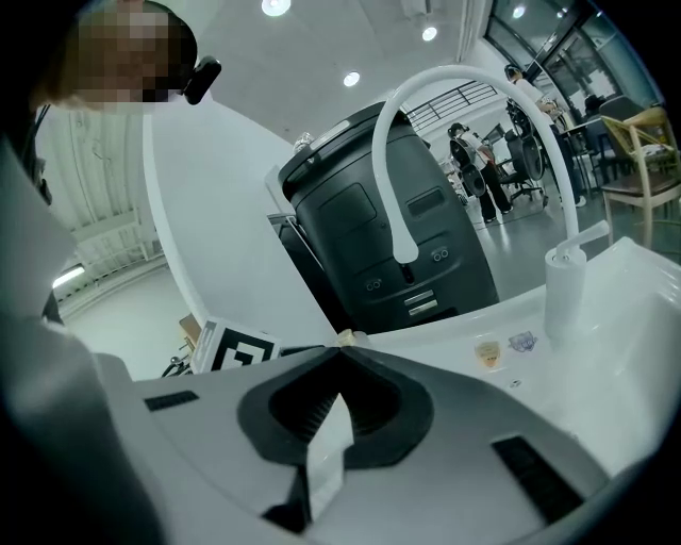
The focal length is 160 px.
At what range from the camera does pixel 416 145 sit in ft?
1.313

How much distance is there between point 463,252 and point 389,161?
362 millimetres

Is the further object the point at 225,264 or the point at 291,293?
the point at 291,293

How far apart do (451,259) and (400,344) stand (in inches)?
13.03

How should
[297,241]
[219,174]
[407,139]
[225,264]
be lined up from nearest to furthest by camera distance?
[225,264] → [219,174] → [407,139] → [297,241]

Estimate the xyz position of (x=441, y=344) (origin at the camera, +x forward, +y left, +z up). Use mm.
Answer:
(236, -175, -132)

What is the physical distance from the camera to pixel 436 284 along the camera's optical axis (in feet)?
1.532

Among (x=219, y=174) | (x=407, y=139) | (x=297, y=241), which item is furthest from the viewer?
(x=297, y=241)

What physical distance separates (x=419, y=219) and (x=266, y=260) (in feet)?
1.437

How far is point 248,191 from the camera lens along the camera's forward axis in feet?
1.269

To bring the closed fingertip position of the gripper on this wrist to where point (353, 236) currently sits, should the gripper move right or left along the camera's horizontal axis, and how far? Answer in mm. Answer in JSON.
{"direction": "right", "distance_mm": 51}

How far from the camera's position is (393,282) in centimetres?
50.4

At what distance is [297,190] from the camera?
1.748 feet

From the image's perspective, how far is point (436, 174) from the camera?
40.8 cm

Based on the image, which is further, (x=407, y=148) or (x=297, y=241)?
(x=297, y=241)

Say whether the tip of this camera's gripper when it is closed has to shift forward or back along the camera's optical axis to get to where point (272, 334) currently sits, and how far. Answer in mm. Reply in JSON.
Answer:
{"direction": "forward", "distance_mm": 209}

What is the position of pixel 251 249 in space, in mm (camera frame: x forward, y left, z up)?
(346, 205, 43)

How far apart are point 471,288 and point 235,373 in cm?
63.1

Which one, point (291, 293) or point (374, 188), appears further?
point (374, 188)

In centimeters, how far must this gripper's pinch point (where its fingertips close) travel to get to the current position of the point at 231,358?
9.8

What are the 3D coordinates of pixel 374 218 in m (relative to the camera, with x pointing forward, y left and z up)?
(0.471, -0.103, 0.150)

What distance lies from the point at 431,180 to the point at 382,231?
0.219 metres

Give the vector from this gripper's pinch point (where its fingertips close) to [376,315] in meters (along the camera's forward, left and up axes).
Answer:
(0.451, -0.137, -0.118)

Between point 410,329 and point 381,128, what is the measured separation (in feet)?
1.076

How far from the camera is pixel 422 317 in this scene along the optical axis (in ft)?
1.660

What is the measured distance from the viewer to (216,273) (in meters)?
0.266

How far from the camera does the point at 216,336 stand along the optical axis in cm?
11.9
